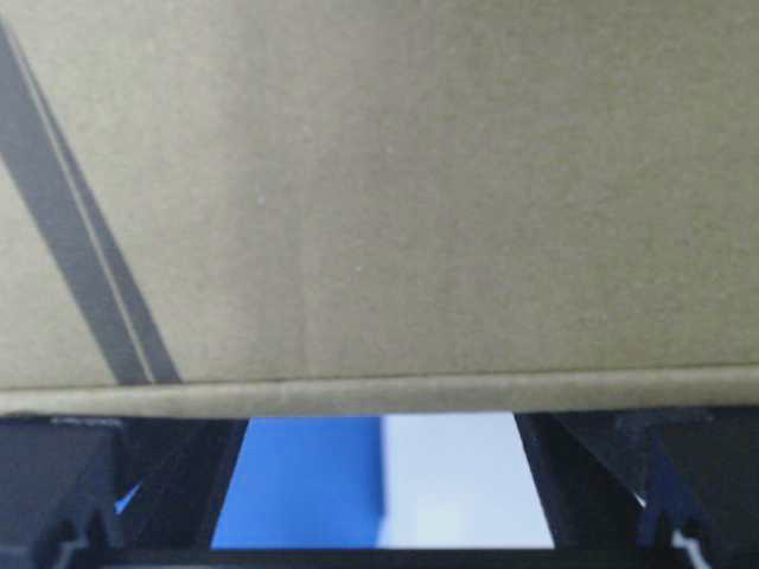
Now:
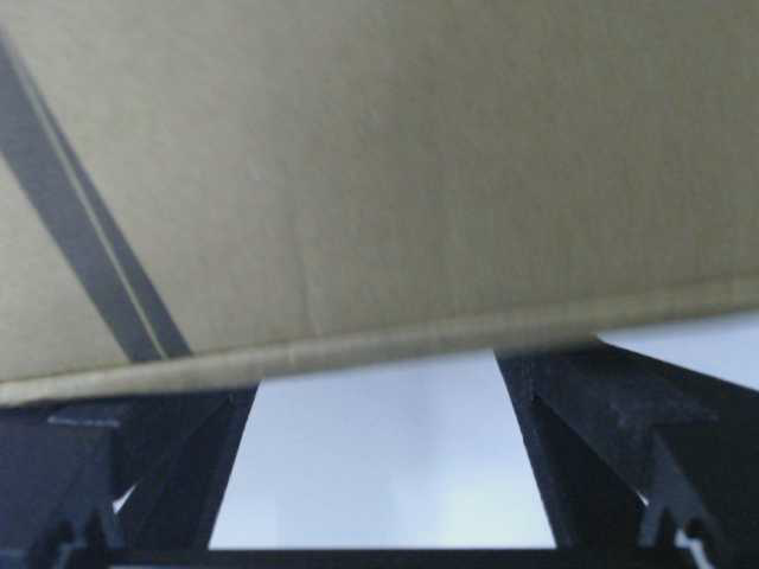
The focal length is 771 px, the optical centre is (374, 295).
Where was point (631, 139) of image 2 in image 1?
out of view
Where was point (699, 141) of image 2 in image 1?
out of view
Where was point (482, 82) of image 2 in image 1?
out of view
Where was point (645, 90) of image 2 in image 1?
out of view
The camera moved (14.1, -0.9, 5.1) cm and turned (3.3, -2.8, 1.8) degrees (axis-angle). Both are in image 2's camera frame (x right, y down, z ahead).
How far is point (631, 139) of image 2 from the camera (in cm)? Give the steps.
In image 1: out of view, so can't triangulate
Estimated depth ≈ 8.1 cm
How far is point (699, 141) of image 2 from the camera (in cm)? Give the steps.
In image 1: out of view, so can't triangulate
Estimated depth ≈ 8.1 cm
